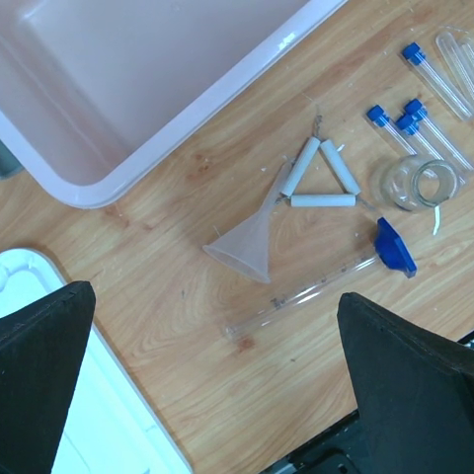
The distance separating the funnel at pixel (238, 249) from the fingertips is 19.9 cm.
